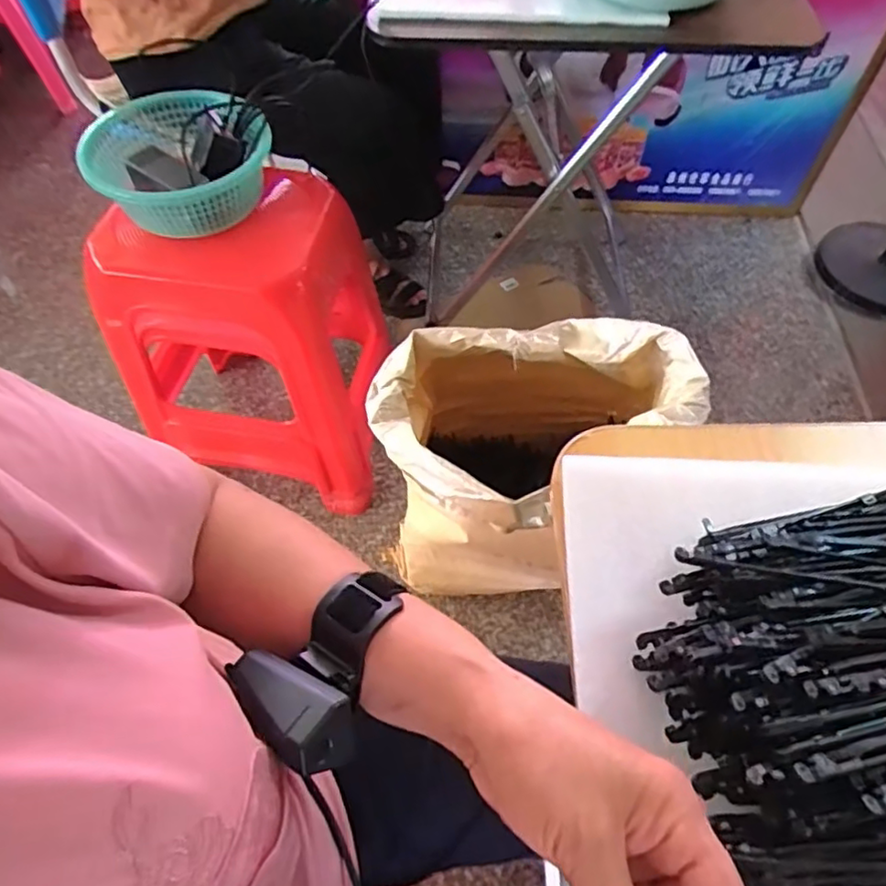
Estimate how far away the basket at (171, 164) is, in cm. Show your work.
Endpoints: (75, 156), (270, 156)
Actual span ~ 26.9 cm
Span in pixels = 270 - 75 = 195 px
Focal length ~ 620 px
Distance from the camera = focal length * actual span / span in pixels = 620 * 26.9 / 195 = 85.5 cm
